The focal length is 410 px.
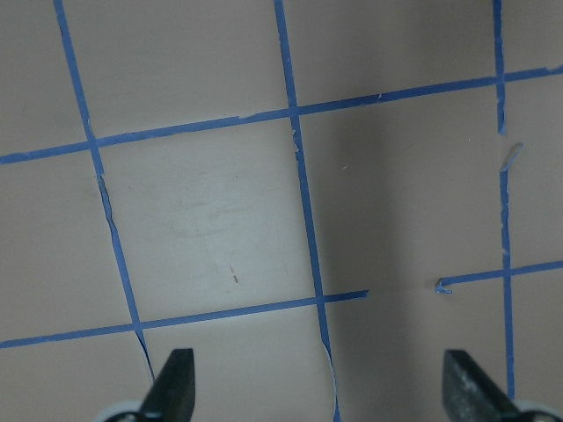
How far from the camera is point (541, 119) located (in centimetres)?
48.0

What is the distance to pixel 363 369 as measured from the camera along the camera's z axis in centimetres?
54.7

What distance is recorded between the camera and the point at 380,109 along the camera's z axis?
0.47 meters

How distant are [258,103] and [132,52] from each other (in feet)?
0.50

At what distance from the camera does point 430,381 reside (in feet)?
1.81

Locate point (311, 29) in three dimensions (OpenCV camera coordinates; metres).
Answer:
(0.031, -0.205, 0.456)

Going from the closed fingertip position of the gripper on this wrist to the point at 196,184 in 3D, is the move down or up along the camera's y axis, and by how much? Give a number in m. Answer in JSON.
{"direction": "up", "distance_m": 0.092}

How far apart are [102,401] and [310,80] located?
501 millimetres

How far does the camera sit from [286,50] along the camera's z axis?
0.46 m

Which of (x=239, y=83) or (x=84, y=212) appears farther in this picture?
(x=84, y=212)

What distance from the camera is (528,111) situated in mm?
478

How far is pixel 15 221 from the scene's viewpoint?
1.637 feet

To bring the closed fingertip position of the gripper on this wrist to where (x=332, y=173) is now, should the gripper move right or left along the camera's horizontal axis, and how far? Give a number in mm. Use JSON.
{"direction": "right", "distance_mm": 46}

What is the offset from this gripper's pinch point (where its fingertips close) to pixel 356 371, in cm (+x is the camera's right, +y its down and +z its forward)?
(8.5, 15.6, 38.7)

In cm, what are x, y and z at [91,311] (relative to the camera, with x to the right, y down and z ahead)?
(-24.7, 12.8, 52.5)

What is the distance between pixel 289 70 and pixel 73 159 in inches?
10.84

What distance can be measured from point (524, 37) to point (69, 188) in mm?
559

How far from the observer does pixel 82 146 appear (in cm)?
48.1

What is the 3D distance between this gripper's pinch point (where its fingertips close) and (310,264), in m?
0.35

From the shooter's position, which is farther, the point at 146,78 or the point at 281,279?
the point at 281,279

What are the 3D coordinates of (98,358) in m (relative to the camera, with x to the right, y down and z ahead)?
(-0.246, 0.193, 0.539)

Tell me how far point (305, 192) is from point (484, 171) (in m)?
0.22

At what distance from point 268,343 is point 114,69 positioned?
38.4 centimetres

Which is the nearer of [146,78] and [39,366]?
[146,78]

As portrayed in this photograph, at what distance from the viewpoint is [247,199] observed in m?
0.50
